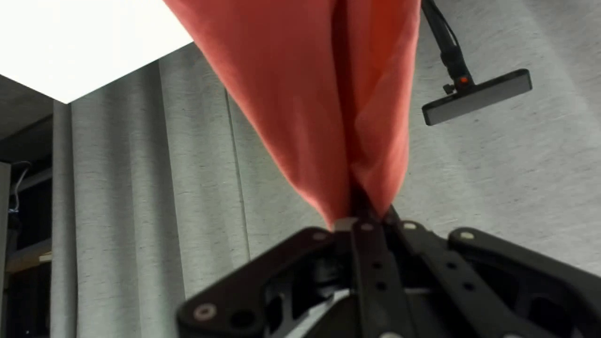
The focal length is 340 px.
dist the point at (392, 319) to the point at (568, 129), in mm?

About 927mm.

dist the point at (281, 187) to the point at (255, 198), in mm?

About 89mm.

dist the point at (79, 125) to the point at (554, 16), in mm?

About 1488mm.

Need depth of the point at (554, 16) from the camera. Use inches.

About 33.3in.

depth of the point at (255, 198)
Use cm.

About 101.8cm.

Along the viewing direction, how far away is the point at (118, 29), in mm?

About 769mm.

